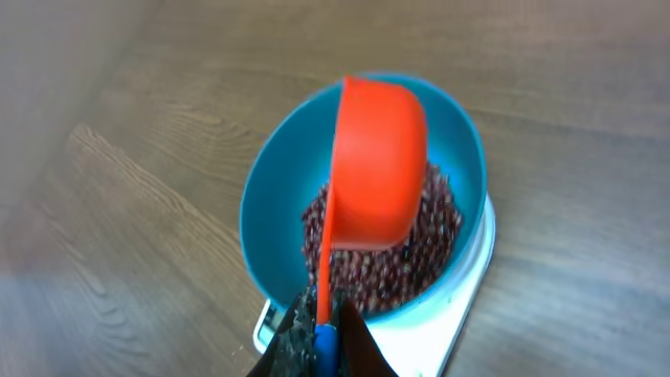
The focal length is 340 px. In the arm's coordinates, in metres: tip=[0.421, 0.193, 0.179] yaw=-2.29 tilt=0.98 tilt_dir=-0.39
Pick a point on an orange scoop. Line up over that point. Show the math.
Orange scoop: pixel (380, 147)
Where the gripper would land: (439, 339)
Offset right in the image ≈ 0.022 m (as if seen from straight overhead; perspective puts the point's pixel left of the landing spot)
Offset up in the image ≈ 0.039 m
Image right, in the arm's axes = (cos(yaw), sin(yaw)) = (cos(-2.29), sin(-2.29)) = (-0.659, -0.752)
Image up, in the arm's axes = (-sin(yaw), cos(yaw)) = (0.752, -0.659)
Move = offset right × image right + offset up × image up = 0.022 × (-0.659, -0.752) + 0.039 × (0.752, -0.659) = (0.015, -0.042) m
Target = tip + move = (0.421, 0.193) + (0.015, -0.042) = (0.436, 0.151) m
Distance to move = √(0.015² + (-0.042)²) = 0.045 m
Lined up before moving (within 0.02 m)? 0.045 ≥ 0.02, so no
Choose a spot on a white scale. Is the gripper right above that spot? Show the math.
White scale: pixel (415, 336)
Where the gripper would land: (439, 339)
Offset right in the image ≈ -0.016 m
Offset up in the image ≈ 0.002 m
Image right, in the arm's axes = (cos(yaw), sin(yaw)) = (cos(-2.29), sin(-2.29)) = (-0.659, -0.752)
Image up, in the arm's axes = (-sin(yaw), cos(yaw)) = (0.752, -0.659)
Move = offset right × image right + offset up × image up = -0.016 × (-0.659, -0.752) + 0.002 × (0.752, -0.659) = (0.012, 0.011) m
Target = tip + move = (0.421, 0.193) + (0.012, 0.011) = (0.433, 0.204) m
Distance to move = √(0.012² + 0.011²) = 0.016 m
Lined up (within 0.02 m)? 0.016 < 0.02, so yes
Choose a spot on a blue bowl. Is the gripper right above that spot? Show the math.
Blue bowl: pixel (291, 165)
Where the gripper would land: (439, 339)
Offset right in the image ≈ -0.092 m
Offset up in the image ≈ 0.129 m
Image right, in the arm's axes = (cos(yaw), sin(yaw)) = (cos(-2.29), sin(-2.29)) = (-0.659, -0.752)
Image up, in the arm's axes = (-sin(yaw), cos(yaw)) = (0.752, -0.659)
Move = offset right × image right + offset up × image up = -0.092 × (-0.659, -0.752) + 0.129 × (0.752, -0.659) = (0.158, -0.016) m
Target = tip + move = (0.421, 0.193) + (0.158, -0.016) = (0.579, 0.177) m
Distance to move = √(0.158² + (-0.016)²) = 0.159 m
Lined up (within 0.02 m)? 0.159 ≥ 0.02, so no
